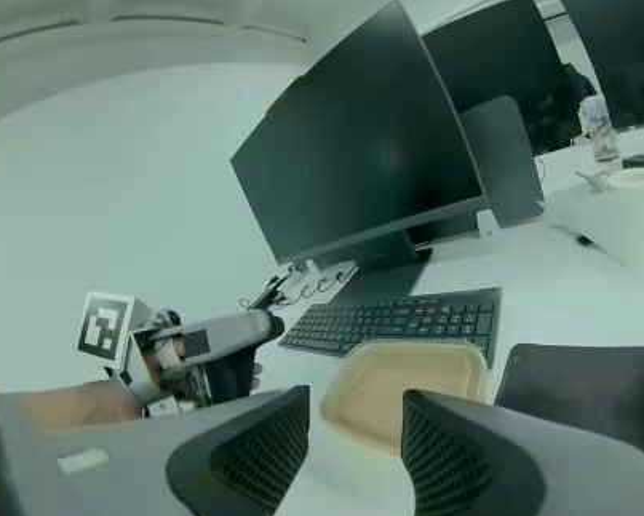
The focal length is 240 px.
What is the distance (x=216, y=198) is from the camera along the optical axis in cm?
167.2

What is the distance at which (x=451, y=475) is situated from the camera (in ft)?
0.18

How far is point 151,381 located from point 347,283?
1.562 feet

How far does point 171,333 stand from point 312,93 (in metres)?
0.41

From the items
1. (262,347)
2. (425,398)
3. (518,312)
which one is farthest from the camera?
(262,347)

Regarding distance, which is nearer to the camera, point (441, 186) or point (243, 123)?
point (441, 186)

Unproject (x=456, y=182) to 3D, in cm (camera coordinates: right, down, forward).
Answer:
(17.9, -10.6, 29.2)

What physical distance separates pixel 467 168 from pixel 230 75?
2.49 metres

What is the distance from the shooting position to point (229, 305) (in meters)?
1.58

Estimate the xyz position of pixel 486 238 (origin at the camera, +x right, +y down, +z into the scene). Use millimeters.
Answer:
(333, -44, 422)

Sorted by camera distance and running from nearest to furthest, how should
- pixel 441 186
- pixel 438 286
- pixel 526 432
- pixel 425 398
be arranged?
pixel 526 432 → pixel 425 398 → pixel 441 186 → pixel 438 286

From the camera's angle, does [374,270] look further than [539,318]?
Yes

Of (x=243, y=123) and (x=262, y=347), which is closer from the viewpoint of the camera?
(x=262, y=347)

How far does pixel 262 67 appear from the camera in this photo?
2179 millimetres

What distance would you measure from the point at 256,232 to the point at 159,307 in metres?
0.83

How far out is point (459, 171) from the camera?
0.929ft

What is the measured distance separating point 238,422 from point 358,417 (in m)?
0.22

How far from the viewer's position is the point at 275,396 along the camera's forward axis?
0.10 m

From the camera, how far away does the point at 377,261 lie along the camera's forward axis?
0.55 m

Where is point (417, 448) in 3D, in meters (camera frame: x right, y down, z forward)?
(0.037, 0.079, 0.078)

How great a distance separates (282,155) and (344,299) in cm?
33.1

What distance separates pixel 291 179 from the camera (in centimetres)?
49.9

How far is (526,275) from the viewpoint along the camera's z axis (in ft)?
0.90
